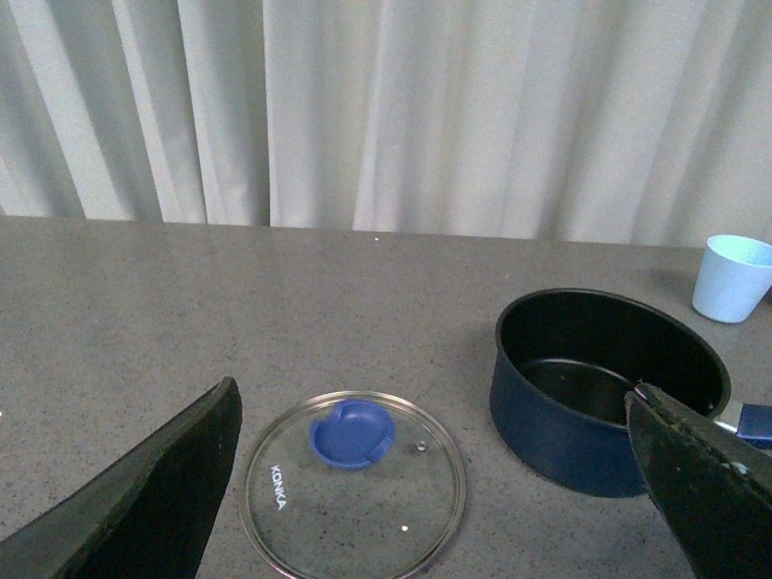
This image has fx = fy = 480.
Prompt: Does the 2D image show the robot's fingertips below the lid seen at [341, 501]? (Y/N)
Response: N.

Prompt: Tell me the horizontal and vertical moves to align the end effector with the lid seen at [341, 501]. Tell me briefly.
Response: 3.9 cm to the left and 22.7 cm down, roughly.

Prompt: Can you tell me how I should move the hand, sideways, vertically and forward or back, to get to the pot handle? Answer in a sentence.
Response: Shift 23.9 cm to the right, 16.6 cm down and 16.1 cm forward.

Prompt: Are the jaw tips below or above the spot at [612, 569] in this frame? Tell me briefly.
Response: The jaw tips appear above the spot at [612, 569] in the frame.

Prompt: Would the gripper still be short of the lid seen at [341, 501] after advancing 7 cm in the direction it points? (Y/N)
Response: Y

